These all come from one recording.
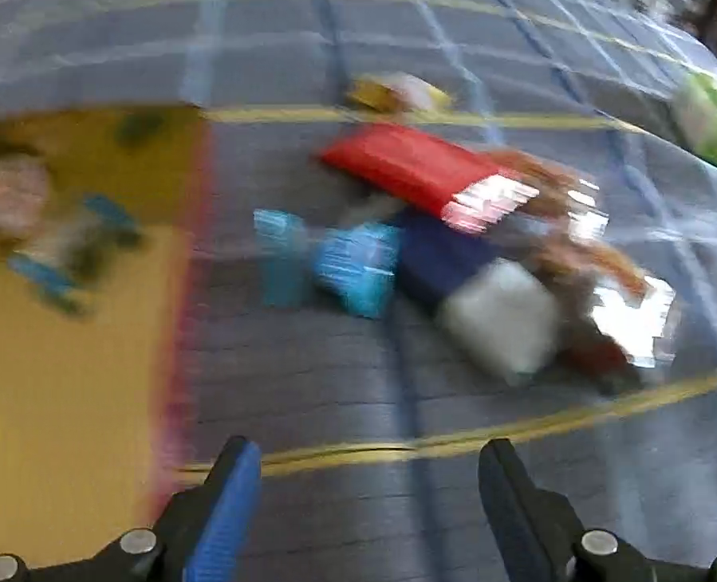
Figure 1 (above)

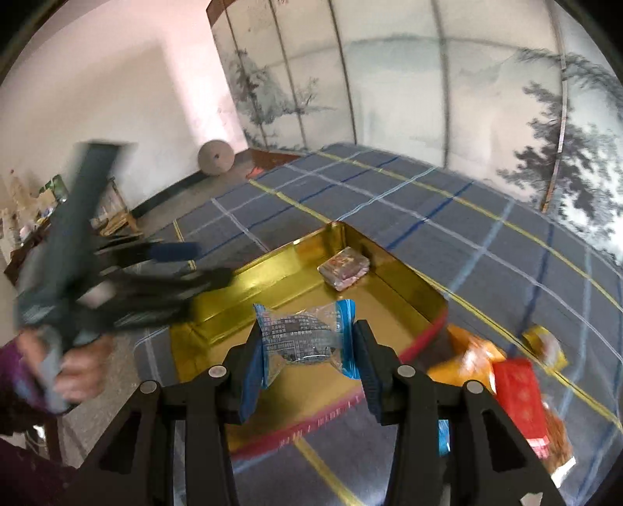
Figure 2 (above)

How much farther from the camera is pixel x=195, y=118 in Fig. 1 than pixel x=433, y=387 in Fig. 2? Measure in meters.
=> 0.171 m
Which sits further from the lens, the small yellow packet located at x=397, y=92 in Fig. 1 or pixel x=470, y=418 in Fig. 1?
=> The small yellow packet located at x=397, y=92 in Fig. 1
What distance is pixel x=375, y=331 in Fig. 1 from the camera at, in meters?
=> Around 0.229 m
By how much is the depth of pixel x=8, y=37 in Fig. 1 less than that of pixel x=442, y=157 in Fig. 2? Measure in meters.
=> 0.518 m
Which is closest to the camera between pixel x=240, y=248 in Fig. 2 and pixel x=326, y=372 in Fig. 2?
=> Pixel x=326, y=372 in Fig. 2
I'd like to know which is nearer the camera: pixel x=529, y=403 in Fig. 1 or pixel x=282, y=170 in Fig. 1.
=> Pixel x=529, y=403 in Fig. 1
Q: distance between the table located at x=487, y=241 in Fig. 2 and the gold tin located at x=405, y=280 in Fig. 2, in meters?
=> Around 0.185 m
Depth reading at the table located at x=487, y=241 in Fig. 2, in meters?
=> Around 0.287 m
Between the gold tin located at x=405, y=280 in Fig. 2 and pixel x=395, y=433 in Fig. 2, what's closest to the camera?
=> Pixel x=395, y=433 in Fig. 2
